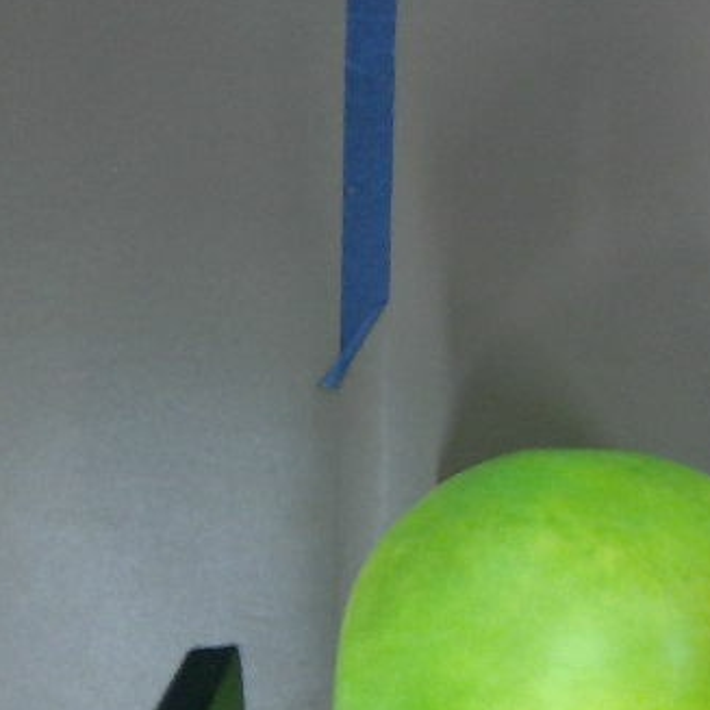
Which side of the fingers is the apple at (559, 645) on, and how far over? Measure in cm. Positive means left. -0.2
